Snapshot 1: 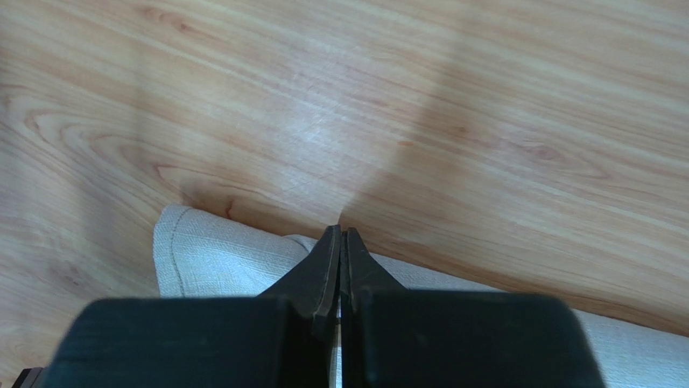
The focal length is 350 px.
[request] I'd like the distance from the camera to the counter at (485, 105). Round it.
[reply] Roughly 12 cm.
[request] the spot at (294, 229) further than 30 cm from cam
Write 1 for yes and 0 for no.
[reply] 0
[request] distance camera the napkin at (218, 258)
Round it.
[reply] Roughly 16 cm.
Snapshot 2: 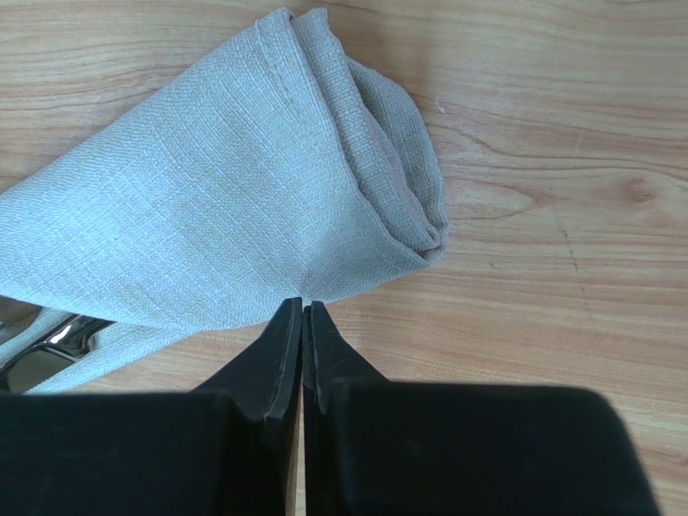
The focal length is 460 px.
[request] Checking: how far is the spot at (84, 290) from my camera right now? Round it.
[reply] Roughly 17 cm.
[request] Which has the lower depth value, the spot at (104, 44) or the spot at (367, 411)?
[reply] The spot at (367, 411).
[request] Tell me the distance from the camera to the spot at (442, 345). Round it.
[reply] Roughly 19 cm.
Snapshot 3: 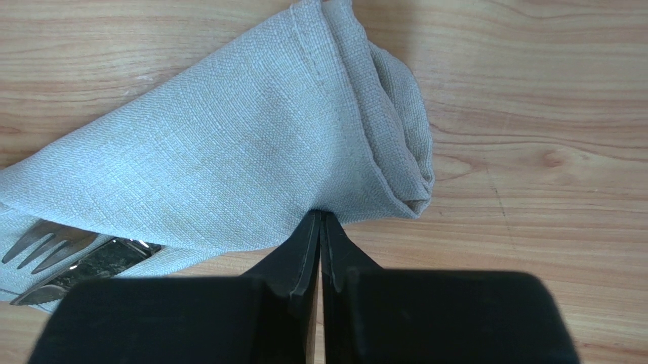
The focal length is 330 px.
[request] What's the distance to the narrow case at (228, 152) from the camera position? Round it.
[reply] Roughly 14 cm.
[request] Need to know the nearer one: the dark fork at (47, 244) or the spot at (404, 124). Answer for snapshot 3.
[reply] The spot at (404, 124).
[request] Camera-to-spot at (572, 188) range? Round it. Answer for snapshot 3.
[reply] Roughly 14 cm.
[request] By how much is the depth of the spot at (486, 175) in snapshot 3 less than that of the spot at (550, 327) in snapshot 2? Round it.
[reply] 4 cm.
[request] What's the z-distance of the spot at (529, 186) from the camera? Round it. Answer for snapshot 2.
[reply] Roughly 16 cm.
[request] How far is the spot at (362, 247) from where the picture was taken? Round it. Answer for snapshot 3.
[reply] Roughly 17 cm.
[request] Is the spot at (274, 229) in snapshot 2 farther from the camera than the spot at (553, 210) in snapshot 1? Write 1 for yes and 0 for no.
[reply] 1
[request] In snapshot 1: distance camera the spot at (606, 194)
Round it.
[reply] Roughly 12 cm.
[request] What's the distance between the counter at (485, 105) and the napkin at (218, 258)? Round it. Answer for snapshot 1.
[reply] Roughly 13 cm.
